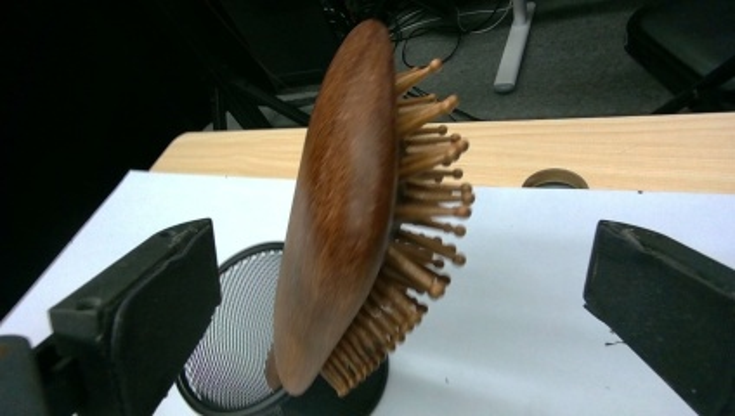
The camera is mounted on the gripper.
<question>For this photo, is the cup seen at (229,345) or the brush seen at (347,200) closer to the camera?</question>
<answer>brush</answer>
<question>Depth of pixel (224,394) minus depth of pixel (418,170) (inches)? Roughly is fine. Just the number.</question>
<answer>4</answer>
<question>Looking at this photo, what's the depth of pixel (611,18) (inches)? Roughly is fine. Just the number.</question>
<answer>52</answer>
<question>Depth reading at pixel (574,349) (inches)? Roughly is fine. Just the number.</question>
<answer>8</answer>
<question>Which has the larger depth value, pixel (94,248) or pixel (167,356)?</question>
<answer>pixel (94,248)</answer>
<question>Say how far the brush seen at (347,200) is from the cup seen at (229,345). (Unit: inches) Roughly is fine. Just the number.</question>
<answer>8</answer>
<question>Distance, pixel (167,356) to pixel (574,349) (inches)? Roughly is fine. Just the number.</question>
<answer>9</answer>
